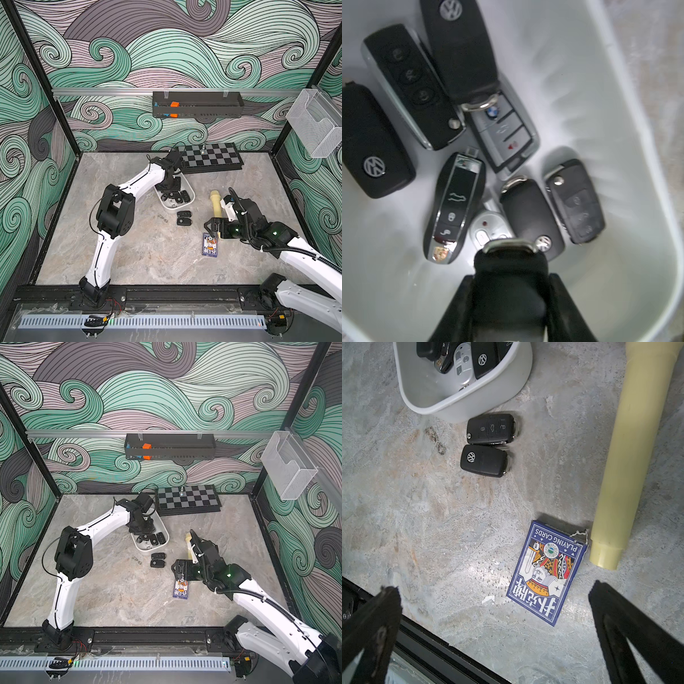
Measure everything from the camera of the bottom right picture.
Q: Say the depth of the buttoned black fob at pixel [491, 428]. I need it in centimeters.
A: About 24.2 centimeters
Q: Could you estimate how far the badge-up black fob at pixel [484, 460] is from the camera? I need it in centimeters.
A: About 24.6 centimeters
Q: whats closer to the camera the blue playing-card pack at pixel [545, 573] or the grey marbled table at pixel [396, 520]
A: The blue playing-card pack
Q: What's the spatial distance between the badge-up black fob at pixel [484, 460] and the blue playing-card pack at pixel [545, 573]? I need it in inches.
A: About 5.8 inches
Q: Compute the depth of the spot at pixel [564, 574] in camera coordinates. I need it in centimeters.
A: About 20.5 centimeters
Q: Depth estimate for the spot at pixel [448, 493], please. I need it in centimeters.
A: About 28.0 centimeters
